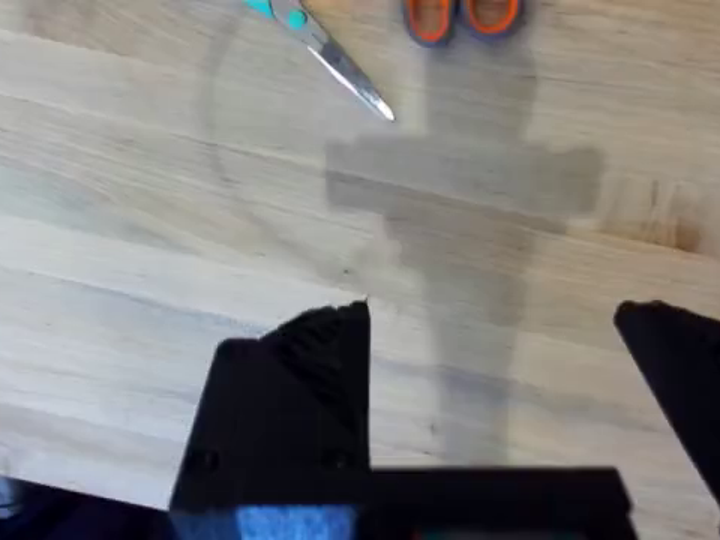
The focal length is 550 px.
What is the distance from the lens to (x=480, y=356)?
1.461 feet

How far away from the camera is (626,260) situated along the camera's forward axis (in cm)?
40.7

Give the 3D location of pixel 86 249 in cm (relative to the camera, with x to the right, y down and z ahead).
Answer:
(-22.0, -1.6, 44.4)

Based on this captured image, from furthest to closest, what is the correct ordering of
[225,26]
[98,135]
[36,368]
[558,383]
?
1. [36,368]
2. [558,383]
3. [98,135]
4. [225,26]

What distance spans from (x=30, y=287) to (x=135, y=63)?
0.210m

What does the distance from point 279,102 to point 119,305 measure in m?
0.218

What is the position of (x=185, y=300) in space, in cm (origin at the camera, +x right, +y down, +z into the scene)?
(-14.4, 2.5, 45.2)

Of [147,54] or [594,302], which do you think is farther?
[594,302]

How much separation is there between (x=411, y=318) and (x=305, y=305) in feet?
0.285

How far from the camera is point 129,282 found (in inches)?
17.76

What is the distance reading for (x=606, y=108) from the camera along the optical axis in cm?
37.2

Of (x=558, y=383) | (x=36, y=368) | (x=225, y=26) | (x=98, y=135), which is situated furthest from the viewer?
(x=36, y=368)

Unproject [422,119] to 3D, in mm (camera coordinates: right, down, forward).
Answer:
(44, -106, 385)

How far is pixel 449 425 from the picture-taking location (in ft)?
1.546

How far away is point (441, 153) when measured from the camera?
39.2 centimetres

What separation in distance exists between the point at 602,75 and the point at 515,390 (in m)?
0.250

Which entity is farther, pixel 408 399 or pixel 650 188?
pixel 408 399

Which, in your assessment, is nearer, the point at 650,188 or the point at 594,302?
the point at 650,188

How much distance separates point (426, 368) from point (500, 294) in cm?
8.7

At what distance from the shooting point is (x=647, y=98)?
36.7 centimetres

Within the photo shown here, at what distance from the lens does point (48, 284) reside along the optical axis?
45.8cm

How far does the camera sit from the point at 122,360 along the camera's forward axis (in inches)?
18.83

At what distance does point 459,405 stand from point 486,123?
0.233 metres
